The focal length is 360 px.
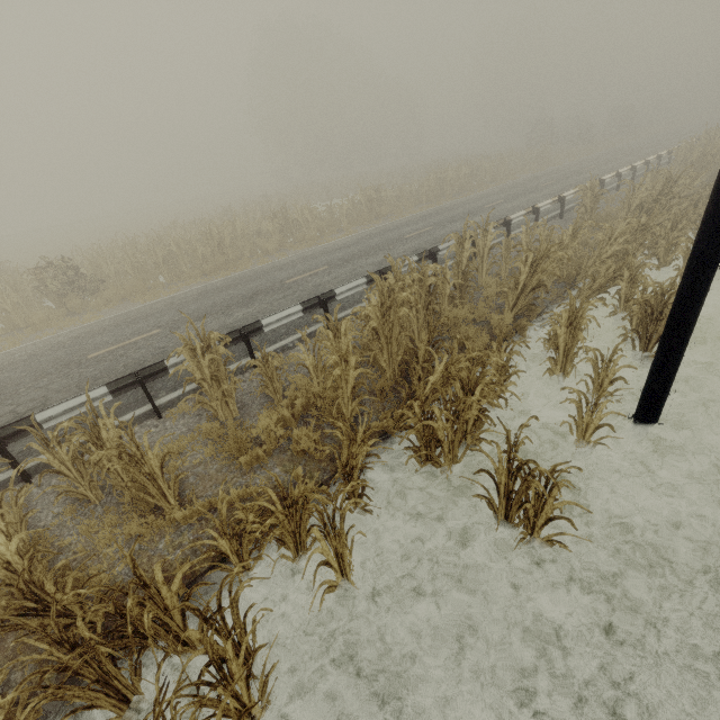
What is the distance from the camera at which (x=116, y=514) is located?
4910 mm

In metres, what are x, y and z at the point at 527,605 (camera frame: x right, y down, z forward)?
(1.76, 2.58, 3.79)

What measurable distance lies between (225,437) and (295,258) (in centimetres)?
1113

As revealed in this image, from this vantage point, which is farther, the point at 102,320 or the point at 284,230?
the point at 284,230

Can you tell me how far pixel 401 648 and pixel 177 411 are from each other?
5321 millimetres

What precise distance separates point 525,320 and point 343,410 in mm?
4767

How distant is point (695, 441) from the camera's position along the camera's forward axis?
533 centimetres

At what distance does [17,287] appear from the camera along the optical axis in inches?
532

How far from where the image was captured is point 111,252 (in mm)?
16875

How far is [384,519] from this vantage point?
486cm

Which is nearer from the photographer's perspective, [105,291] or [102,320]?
[102,320]

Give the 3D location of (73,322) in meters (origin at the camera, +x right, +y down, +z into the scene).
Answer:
(-10.02, -1.32, 12.59)

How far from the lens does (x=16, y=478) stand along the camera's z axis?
570 cm

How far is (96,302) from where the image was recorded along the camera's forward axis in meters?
13.7

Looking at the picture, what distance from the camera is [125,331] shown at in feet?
33.7

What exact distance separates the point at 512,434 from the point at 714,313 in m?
6.85

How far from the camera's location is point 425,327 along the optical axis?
7.73 m

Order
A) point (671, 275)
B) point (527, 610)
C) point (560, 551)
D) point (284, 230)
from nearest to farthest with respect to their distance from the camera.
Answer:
point (527, 610), point (560, 551), point (671, 275), point (284, 230)

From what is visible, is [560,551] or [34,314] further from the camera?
[34,314]

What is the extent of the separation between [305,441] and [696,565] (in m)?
4.68

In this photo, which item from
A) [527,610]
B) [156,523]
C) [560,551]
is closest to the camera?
[527,610]

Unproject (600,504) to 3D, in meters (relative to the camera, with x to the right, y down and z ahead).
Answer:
(3.10, 1.87, 4.65)

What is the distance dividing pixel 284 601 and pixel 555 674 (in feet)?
9.13
